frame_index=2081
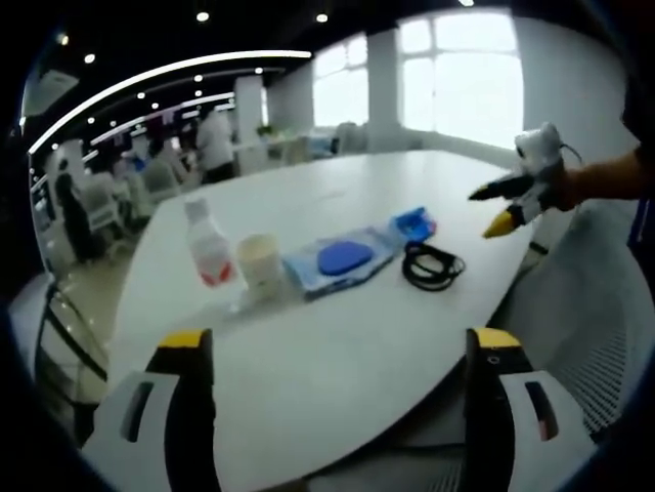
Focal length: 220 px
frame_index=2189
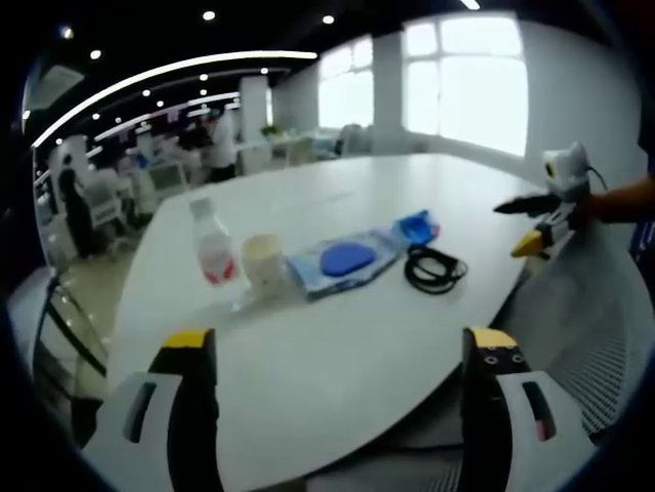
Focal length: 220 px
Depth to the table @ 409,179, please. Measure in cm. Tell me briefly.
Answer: It's about 94.0 centimetres away.
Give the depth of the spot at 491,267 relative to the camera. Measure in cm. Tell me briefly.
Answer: Looks like 37.5 centimetres.
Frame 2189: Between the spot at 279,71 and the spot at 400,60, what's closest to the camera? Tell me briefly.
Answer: It's the spot at 400,60.
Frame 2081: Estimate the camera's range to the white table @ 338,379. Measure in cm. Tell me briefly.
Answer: Its depth is about 21.1 centimetres.
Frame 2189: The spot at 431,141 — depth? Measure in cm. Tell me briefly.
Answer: That's 245.9 centimetres.
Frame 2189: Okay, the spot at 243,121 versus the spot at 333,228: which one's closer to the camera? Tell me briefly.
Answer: The spot at 333,228, I think.
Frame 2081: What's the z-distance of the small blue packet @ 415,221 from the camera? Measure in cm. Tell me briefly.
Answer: Around 48.6 centimetres.
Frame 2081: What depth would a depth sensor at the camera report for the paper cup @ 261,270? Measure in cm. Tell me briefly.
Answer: It's about 29.5 centimetres away.
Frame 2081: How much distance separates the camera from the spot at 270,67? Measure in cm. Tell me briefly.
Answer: It's roughly 408.9 centimetres from the lens.
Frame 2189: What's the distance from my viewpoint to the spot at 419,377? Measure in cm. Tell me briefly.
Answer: The depth is 20.6 centimetres.
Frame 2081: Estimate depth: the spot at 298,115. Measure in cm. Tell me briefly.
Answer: 471.0 centimetres from the camera.
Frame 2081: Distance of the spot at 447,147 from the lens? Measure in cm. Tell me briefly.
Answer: Around 226.7 centimetres.
